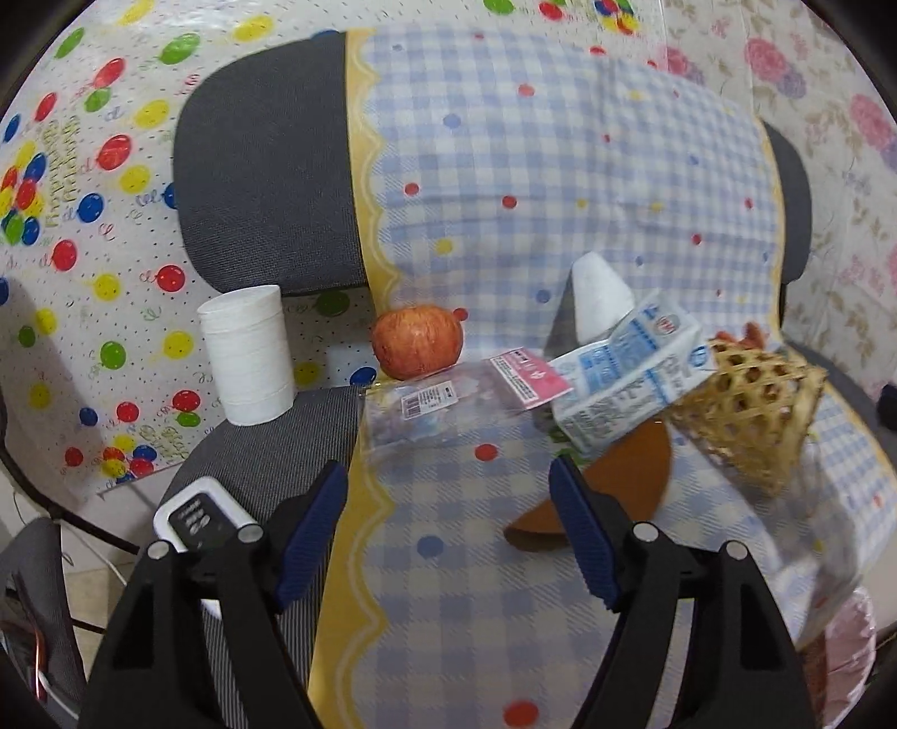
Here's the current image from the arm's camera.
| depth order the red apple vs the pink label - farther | red apple |
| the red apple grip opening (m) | 0.082 |
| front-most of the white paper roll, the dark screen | dark screen |
